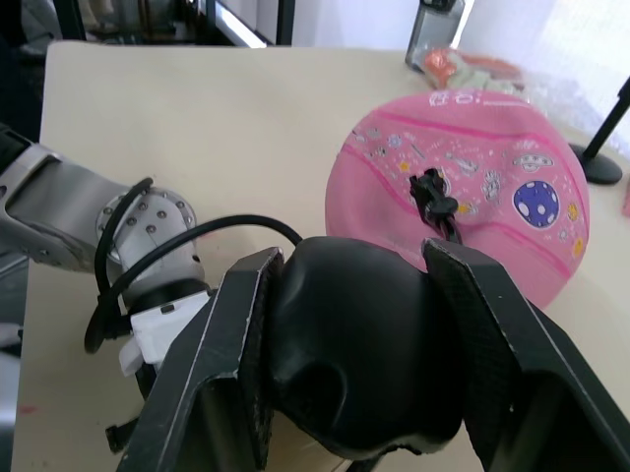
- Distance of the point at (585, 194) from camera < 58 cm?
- yes
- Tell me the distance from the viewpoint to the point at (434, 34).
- 74.5 cm
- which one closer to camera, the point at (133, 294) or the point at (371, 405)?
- the point at (371, 405)
